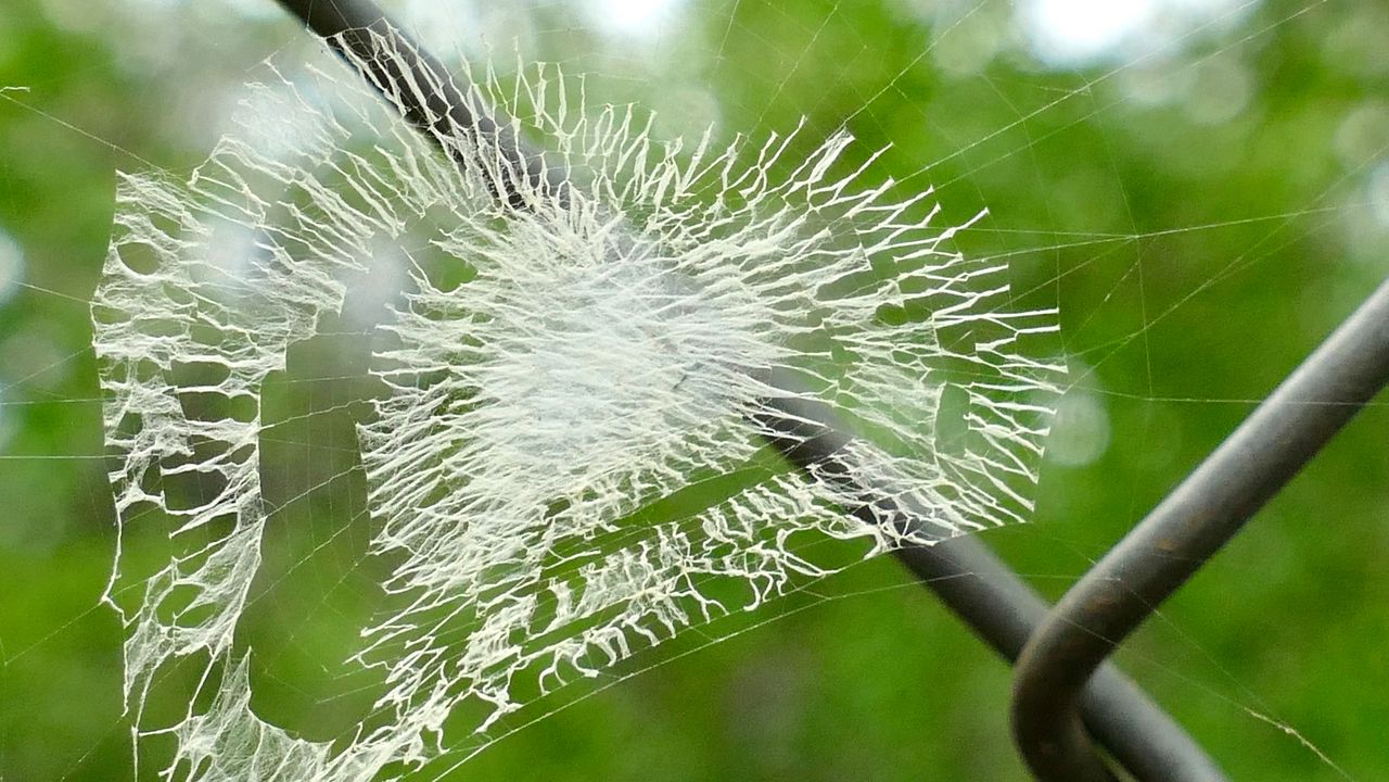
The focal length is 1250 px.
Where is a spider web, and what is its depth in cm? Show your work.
Position in the image: (531, 399)
Endpoints: (114, 446), (1052, 328)
Span in the image = sqrt((1052 - 114)**2 + (446 - 328)**2) = 945 px
True span ~ 4.5 cm
Distance = focal length * true span / span in the image = 1250 * 4.5 / 945 = 6.0 cm
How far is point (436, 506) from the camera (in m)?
0.062
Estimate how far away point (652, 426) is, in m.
0.060
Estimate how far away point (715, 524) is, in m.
0.062
